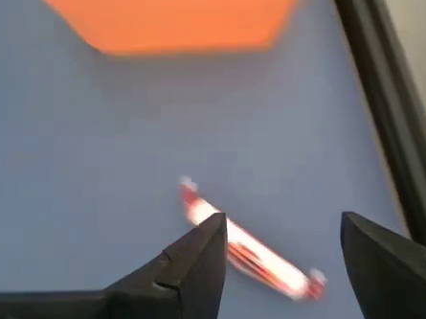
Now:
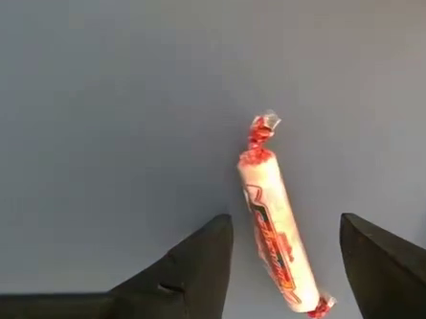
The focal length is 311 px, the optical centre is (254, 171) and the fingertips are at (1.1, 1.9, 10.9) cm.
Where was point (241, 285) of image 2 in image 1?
[239, 297]
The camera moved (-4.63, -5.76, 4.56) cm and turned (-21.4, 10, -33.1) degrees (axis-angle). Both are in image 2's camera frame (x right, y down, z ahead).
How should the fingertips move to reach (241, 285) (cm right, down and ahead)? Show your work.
Same point in image 1: (239, 297)
Lens distortion: small
Without the rotation = (239, 297) rotated by (21.4, -10, 33.1) degrees = (156, 140)
Shift in y = 140 − 285 = -145 px
Pixels from centre = 140 − 171 = -31 px
Depth = (focal length × move down − pixels from centre × move ahead) / shift = (311 × (-5.76) − (-31) × 4.56) / (-145) = (-1791.36 − (-141.36)) / (-145) = -1650 / (-145) = 11.4 cm
Right of the camera = (x − centre x) × depth / focal length = (241 − 254) × 11.4 / 311 = -0.5 cm
Down from the camera = (y − centre y) × depth / focal length = (285 − 171) × 11.4 / 311 = 4.2 cm
From the fingertips = (right, down, depth) − fingertips = (-0.5, 4.2, 11.4) − (1.1, 1.9, 10.9) = (-1.6, 2.3, 0.5) cm
Between the fingers? no
